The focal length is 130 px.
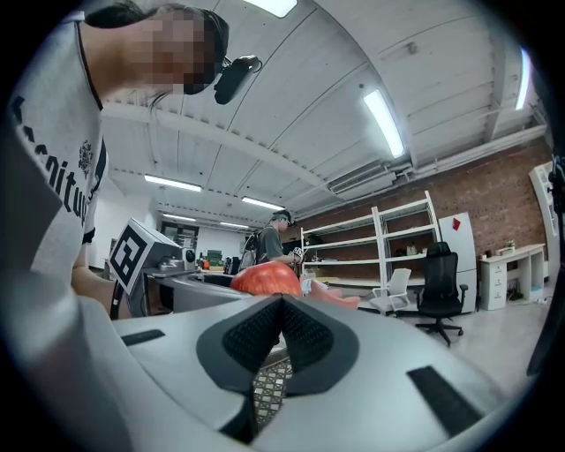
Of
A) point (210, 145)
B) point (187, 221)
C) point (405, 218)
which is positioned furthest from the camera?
point (187, 221)

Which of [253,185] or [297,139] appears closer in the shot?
[297,139]

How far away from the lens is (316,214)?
143.48 inches

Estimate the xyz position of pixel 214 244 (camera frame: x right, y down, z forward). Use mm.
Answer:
(-2723, 807, 4982)

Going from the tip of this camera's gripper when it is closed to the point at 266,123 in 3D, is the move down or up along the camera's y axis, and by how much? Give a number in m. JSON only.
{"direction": "up", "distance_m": 1.275}

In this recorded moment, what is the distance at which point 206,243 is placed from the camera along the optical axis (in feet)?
15.65

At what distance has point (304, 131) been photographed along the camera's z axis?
4.895 ft

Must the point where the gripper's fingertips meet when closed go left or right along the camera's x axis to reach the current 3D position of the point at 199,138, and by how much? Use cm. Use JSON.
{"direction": "left", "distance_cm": 114.6}

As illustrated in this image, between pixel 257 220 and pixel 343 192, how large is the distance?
11.206ft

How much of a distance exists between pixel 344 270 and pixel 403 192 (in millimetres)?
1949

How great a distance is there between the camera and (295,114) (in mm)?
1266

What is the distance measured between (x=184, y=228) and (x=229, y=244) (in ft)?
6.11

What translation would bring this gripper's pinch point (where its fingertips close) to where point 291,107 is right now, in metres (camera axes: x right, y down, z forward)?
(0.098, -1.328, 1.075)

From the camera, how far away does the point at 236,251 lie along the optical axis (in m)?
5.48

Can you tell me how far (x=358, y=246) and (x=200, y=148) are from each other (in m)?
3.29

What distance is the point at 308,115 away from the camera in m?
1.27

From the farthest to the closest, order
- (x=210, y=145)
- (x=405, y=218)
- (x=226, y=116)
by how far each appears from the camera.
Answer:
(x=405, y=218)
(x=210, y=145)
(x=226, y=116)

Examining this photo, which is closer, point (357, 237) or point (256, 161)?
point (256, 161)

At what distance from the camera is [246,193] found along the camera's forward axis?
3.04 meters

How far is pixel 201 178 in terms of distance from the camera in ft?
7.78

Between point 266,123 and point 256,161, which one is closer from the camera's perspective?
point 266,123

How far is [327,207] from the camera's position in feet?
11.07

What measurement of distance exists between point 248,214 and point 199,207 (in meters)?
1.57

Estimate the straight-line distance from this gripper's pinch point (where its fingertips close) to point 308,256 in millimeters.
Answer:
3438

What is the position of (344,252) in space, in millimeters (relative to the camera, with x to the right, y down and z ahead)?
(1321, 608, 2716)

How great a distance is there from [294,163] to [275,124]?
2.464 feet

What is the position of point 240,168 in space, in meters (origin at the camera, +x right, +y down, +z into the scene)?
(-0.742, -0.981, 2.170)
